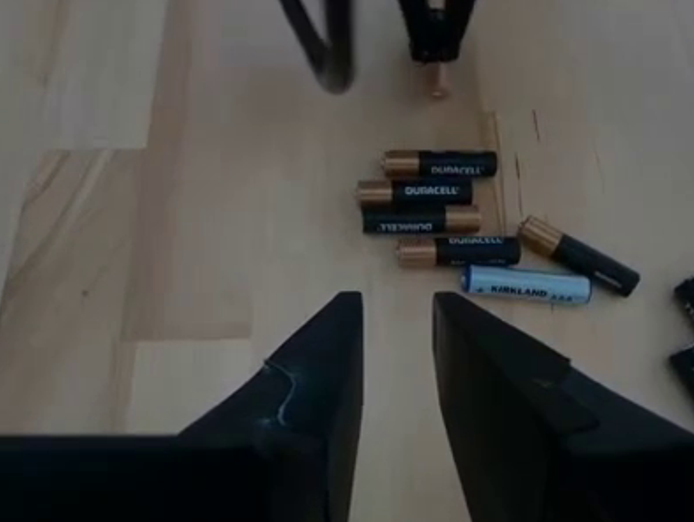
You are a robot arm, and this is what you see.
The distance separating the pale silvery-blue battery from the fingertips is 10.0 centimeters.
